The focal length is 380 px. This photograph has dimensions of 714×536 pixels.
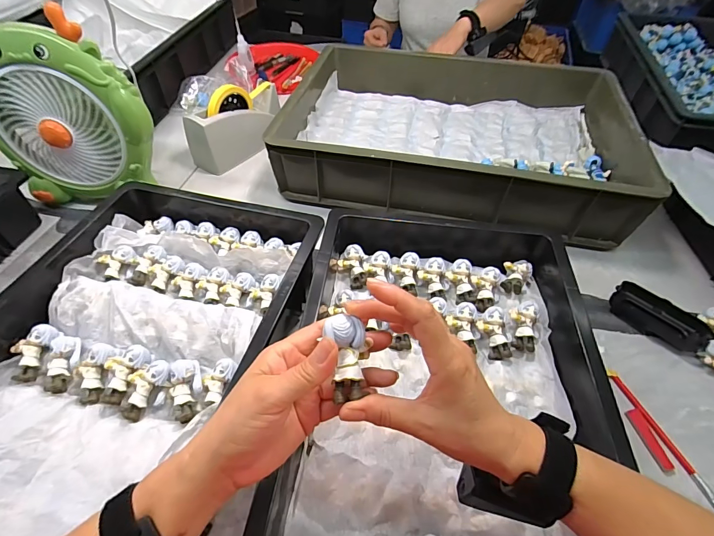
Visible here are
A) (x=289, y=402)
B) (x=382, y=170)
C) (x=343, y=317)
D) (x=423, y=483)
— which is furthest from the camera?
(x=382, y=170)

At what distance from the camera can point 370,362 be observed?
433 millimetres

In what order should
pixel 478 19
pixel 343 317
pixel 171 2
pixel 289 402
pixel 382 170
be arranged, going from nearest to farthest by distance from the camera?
pixel 289 402 < pixel 343 317 < pixel 382 170 < pixel 478 19 < pixel 171 2

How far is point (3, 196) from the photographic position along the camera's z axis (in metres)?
0.533

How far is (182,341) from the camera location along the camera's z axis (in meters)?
0.424

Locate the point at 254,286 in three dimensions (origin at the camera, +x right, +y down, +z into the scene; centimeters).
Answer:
(-13.0, 2.4, 48.1)

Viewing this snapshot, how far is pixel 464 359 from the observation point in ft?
0.832

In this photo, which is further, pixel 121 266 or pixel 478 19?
pixel 478 19

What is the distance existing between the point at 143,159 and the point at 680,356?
2.594 feet

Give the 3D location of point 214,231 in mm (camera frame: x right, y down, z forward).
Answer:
(-201, -52, 532)

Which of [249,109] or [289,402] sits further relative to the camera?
[249,109]

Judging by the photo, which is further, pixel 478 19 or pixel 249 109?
pixel 478 19

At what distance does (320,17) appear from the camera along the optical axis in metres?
1.992

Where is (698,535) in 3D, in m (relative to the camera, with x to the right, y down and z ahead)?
(0.208, 0.163, 0.230)

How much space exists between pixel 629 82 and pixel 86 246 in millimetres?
1057

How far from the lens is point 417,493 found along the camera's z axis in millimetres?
350

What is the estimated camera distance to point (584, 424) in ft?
1.271

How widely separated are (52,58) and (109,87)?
0.219ft

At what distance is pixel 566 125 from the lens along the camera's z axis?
73.6 centimetres

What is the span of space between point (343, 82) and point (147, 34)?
21.00 inches

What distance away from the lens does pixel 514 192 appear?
0.553 metres

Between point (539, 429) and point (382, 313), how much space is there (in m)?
0.142

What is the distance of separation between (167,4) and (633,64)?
1.124m
